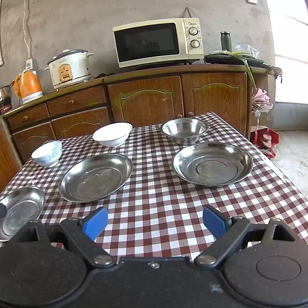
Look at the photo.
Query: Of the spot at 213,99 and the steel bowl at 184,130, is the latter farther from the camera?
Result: no
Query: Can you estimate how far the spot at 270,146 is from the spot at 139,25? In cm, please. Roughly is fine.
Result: 117 cm
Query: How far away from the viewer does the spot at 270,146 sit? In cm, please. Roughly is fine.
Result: 110 cm
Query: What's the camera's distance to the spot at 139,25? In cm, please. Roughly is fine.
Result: 75 cm
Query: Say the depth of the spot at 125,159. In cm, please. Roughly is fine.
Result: 50 cm
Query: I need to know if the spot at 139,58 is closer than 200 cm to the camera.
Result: yes
